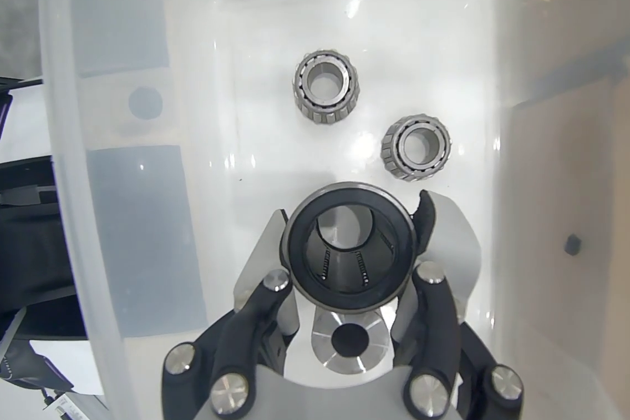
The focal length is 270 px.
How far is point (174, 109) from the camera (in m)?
0.16
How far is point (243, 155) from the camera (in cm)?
16.3
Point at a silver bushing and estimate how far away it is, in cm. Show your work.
Pixel: (326, 89)
Opposite edges: (294, 92), (357, 82)
Size in the image = √((357 - 294)² + (92 - 82)²) = 64 px
Real size ≈ 3.5 cm
Distance = focal length × real size / size in the image = 270 × 3.5 / 64 = 14.8 cm
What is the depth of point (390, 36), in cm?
15.2
